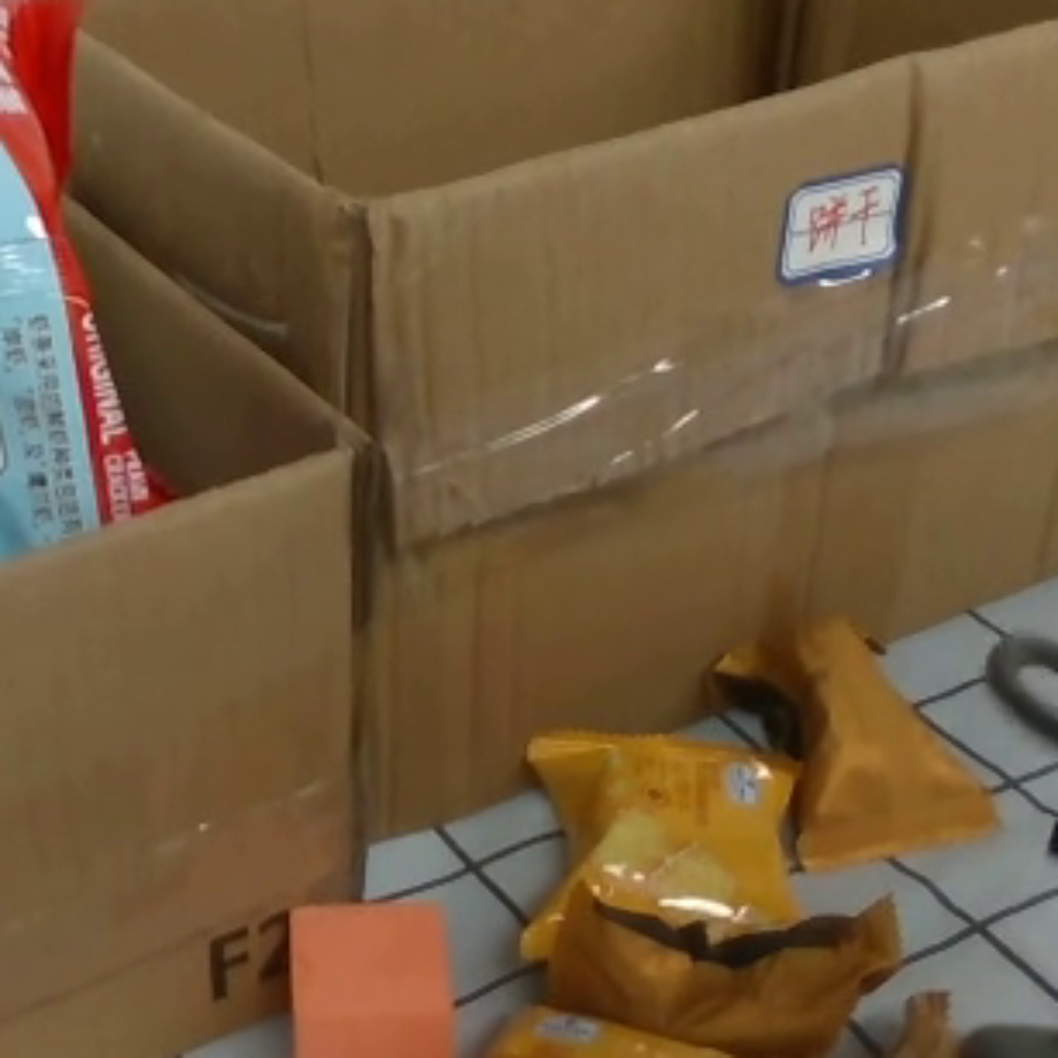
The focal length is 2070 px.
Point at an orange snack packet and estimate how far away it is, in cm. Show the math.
Location: (883, 794)
Edge pixels: (797, 631), (907, 850)
Apparent size = sqrt((907 - 797)^2 + (850 - 631)^2) = 245 px
True size ≈ 6.7 cm
Distance from the camera = focal length * true size / apparent size = 2070 * 6.7 / 245 = 56.6 cm
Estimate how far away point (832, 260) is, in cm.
50.8
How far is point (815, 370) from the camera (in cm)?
52.7
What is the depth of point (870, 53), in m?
0.65
